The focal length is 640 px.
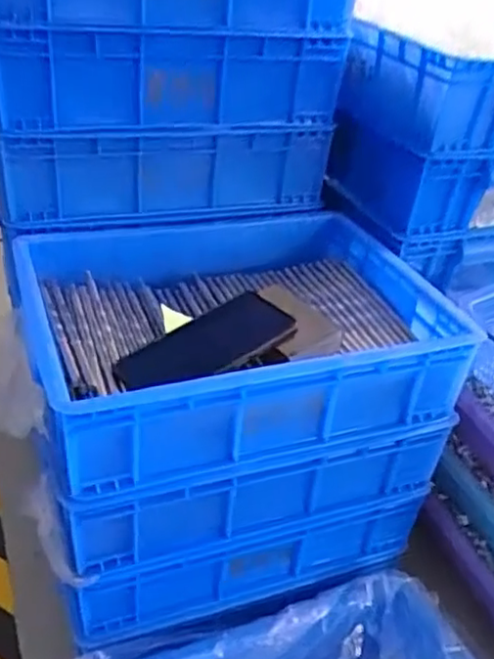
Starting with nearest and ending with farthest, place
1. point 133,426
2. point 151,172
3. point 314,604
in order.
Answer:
point 133,426 → point 314,604 → point 151,172

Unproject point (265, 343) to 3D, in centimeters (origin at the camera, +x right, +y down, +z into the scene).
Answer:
(1.7, 1.3, 58.1)

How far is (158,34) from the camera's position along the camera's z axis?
0.673m

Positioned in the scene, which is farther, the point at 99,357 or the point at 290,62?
the point at 290,62

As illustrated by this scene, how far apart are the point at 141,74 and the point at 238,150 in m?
0.139

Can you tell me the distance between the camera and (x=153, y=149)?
746mm

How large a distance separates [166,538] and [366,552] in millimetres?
279

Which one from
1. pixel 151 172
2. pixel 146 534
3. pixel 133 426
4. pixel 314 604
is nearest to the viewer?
pixel 133 426

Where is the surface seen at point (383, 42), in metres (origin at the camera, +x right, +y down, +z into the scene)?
(0.164, -0.344, 0.784)

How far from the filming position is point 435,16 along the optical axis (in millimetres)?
1032

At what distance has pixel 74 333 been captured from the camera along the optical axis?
0.626m

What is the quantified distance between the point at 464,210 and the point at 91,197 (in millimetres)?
459

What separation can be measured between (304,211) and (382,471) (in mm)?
359

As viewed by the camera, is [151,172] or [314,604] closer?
[314,604]

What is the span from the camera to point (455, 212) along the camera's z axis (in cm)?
80.7

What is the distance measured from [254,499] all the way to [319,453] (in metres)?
0.077

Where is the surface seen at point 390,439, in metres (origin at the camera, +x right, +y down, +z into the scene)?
(0.146, 0.112, 0.655)

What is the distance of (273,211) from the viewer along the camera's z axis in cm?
85.7

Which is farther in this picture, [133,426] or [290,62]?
[290,62]

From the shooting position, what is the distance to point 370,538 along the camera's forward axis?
757 millimetres

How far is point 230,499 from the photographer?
601 millimetres

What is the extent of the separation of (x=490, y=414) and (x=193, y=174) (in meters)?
0.459

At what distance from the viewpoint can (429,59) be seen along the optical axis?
70.5 centimetres
